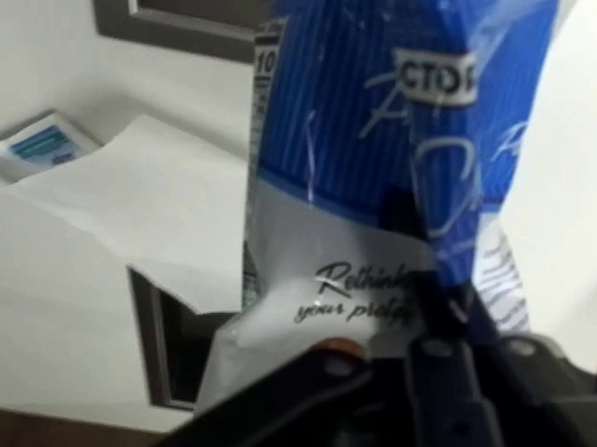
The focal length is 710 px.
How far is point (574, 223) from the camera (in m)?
0.394
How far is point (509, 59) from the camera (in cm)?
13.1
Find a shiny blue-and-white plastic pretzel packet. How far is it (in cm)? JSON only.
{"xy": [403, 34], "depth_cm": 12.8}
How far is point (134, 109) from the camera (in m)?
0.348
